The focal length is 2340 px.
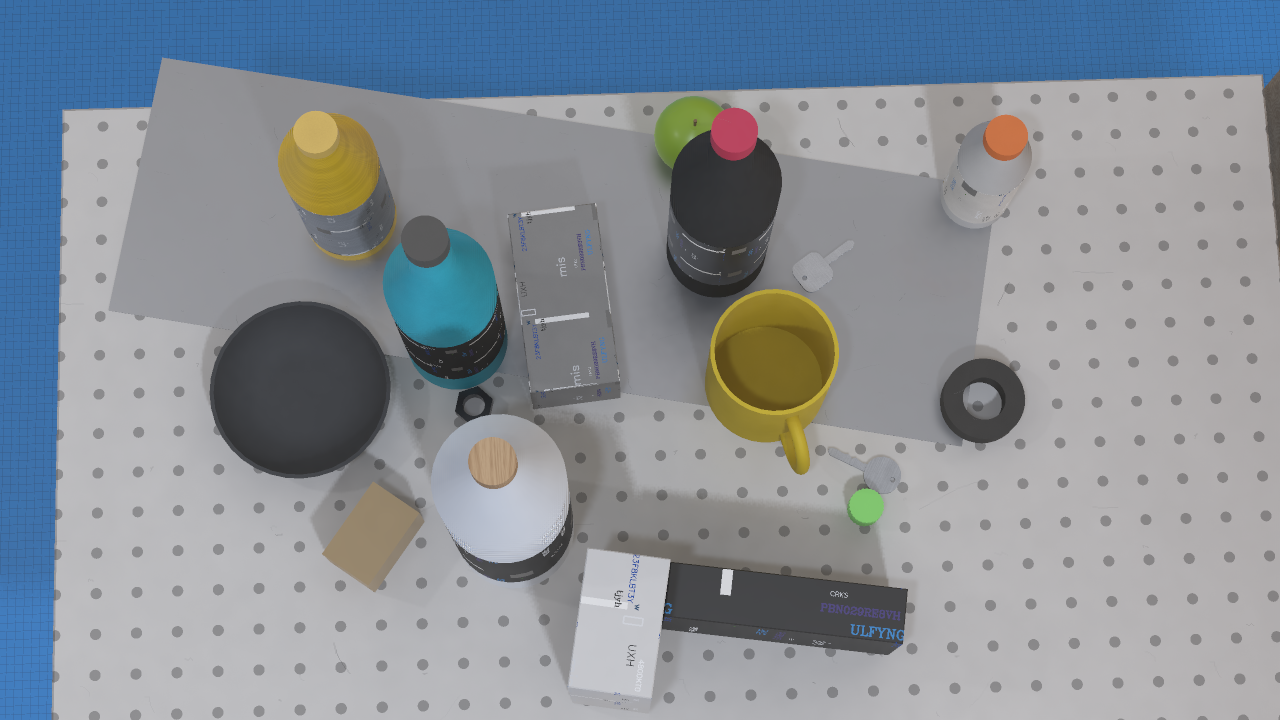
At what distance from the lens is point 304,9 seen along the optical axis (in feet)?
8.739

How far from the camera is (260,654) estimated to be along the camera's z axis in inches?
67.75

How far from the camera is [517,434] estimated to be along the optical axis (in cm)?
149.1

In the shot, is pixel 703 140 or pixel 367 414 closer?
pixel 703 140

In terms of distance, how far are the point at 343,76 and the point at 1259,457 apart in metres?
1.261

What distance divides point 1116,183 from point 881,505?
0.316 metres

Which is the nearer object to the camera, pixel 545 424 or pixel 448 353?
pixel 448 353

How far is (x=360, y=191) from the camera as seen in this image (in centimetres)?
163.6

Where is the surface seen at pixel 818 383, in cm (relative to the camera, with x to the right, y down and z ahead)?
(13.4, 1.8, 176.1)

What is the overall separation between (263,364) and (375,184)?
18.9cm

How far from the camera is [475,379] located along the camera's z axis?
1.741 meters

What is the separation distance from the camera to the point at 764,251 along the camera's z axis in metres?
1.715

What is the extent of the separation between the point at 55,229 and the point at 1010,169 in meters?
1.313

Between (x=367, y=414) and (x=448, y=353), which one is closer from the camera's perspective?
(x=448, y=353)

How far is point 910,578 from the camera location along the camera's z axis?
173.6cm

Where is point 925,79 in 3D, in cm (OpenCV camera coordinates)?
(32.4, -31.8, 265.2)

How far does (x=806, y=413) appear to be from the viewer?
167.9 centimetres
